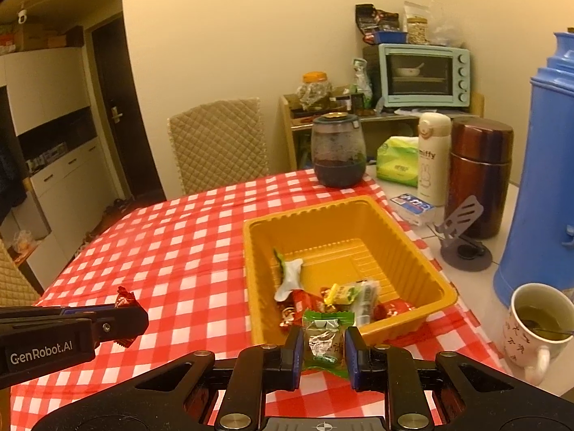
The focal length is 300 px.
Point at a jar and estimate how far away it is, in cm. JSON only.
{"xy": [339, 156], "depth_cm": 63.1}
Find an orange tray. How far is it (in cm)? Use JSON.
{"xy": [345, 241], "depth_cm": 50.5}
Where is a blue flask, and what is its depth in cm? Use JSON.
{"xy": [568, 198], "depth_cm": 22.8}
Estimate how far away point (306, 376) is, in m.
0.309
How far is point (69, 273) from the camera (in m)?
0.533
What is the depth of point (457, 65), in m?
1.058
